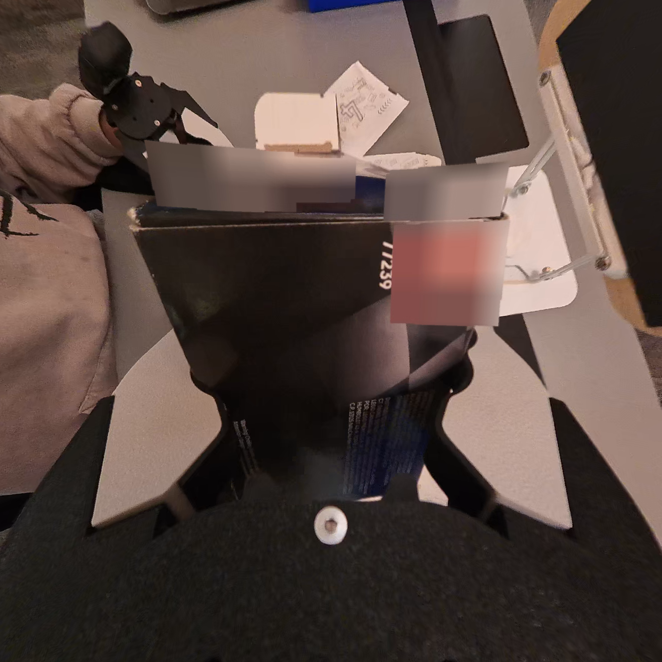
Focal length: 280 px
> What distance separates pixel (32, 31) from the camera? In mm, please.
That's 1377 millimeters.
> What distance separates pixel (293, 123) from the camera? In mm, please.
That's 188 millimeters.
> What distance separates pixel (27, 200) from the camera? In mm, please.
That's 437 millimeters.
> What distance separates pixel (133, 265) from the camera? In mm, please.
That's 435 millimeters.
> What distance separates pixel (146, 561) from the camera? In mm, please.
That's 45 millimeters.
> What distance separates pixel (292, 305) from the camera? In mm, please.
That's 71 millimeters.
